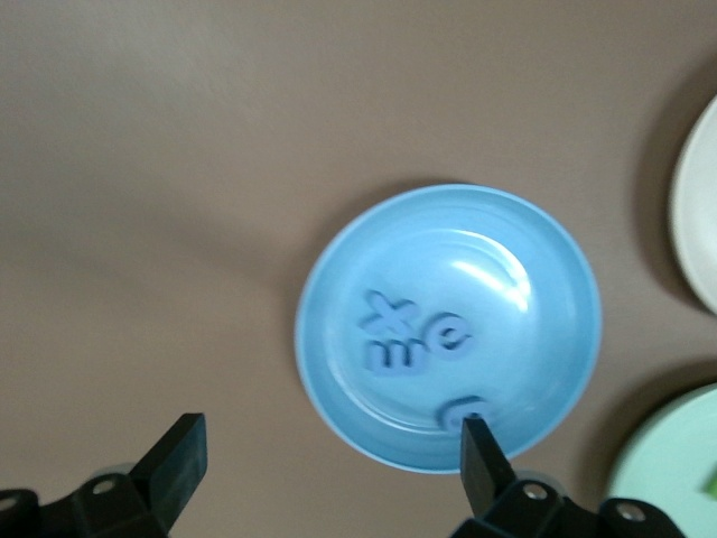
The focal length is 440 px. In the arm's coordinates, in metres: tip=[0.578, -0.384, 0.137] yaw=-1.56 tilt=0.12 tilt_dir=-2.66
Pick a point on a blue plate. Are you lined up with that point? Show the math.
Blue plate: at (449, 307)
Going straight down, the gripper lands at: (336, 329)
Error right in the picture: about 0.078 m
Error up in the picture: about 0.011 m
Picture right, in the arm's axes = (cos(yaw), sin(yaw)) = (cos(-1.56), sin(-1.56)) = (0.011, -1.000)
Picture up, in the arm's axes = (-sin(yaw), cos(yaw)) = (1.000, 0.011)
Move = error right * picture right + error up * picture up = 0.078 * (0.011, -1.000) + 0.011 * (1.000, 0.011) = (0.012, -0.078) m
Target = tip + move = (0.578, -0.384) + (0.012, -0.078) = (0.590, -0.462) m
Distance to move = sqrt(0.012^2 + (-0.078)^2) = 0.079 m
Lined up (within 0.02 m)? 0.079 >= 0.02, so no
